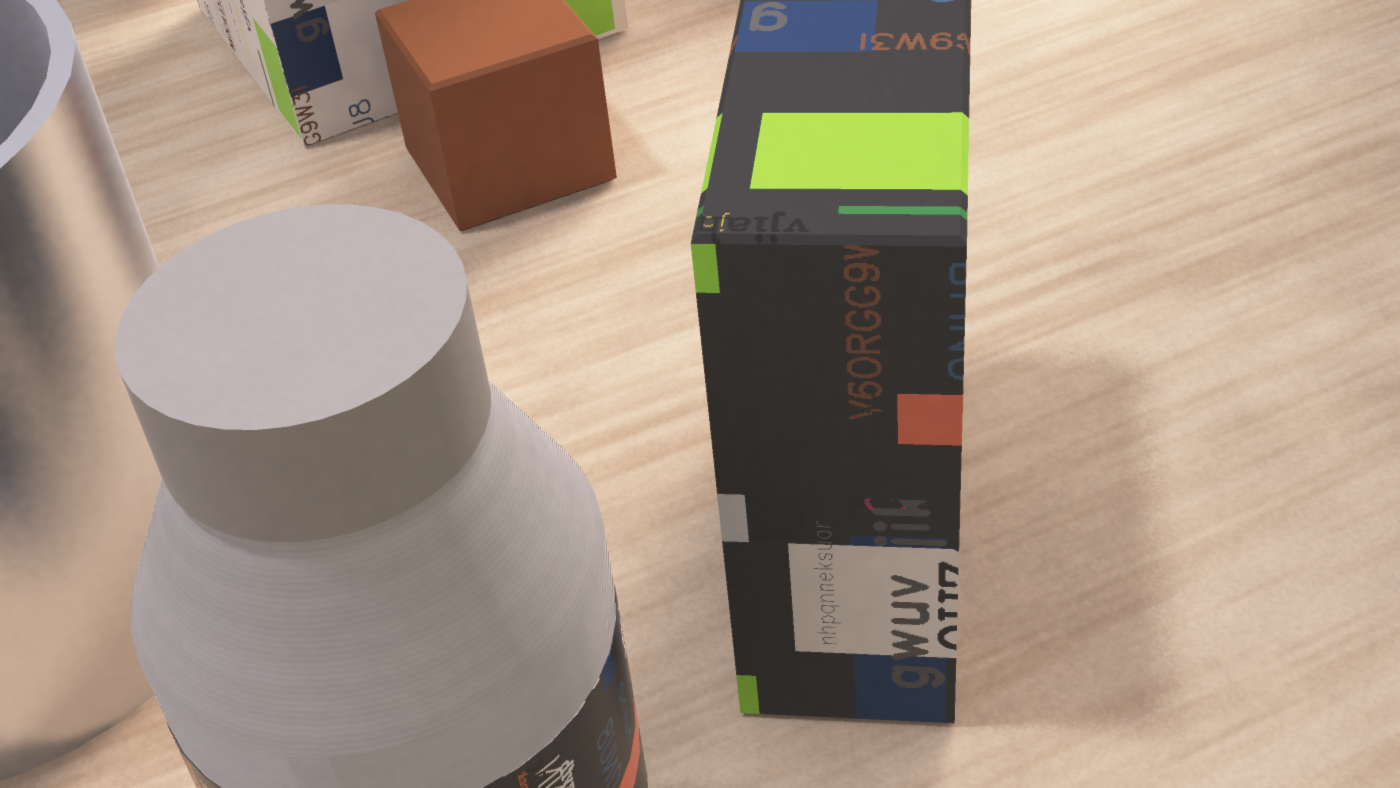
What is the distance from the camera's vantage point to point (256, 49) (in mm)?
360

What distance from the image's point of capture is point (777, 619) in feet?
0.74

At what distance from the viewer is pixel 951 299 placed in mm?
188

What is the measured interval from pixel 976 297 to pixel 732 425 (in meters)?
0.11

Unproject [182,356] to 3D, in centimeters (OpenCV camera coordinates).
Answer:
(-4.3, -0.3, 14.7)

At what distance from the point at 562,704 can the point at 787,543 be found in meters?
0.06

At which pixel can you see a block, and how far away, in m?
[498,102], 0.316 m

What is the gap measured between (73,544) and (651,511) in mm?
85

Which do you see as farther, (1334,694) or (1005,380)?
(1005,380)

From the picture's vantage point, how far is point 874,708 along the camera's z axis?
23.7 cm

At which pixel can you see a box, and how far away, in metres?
[839, 351], 0.195 metres

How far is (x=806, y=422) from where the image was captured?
0.20 metres

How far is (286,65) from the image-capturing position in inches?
13.50

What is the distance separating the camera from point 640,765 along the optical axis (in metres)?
0.19

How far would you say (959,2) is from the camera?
21.8cm

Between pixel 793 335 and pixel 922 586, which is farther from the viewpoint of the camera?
pixel 922 586

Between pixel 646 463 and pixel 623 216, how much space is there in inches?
2.63

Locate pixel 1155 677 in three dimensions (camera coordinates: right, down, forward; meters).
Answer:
(0.062, 0.039, 0.241)
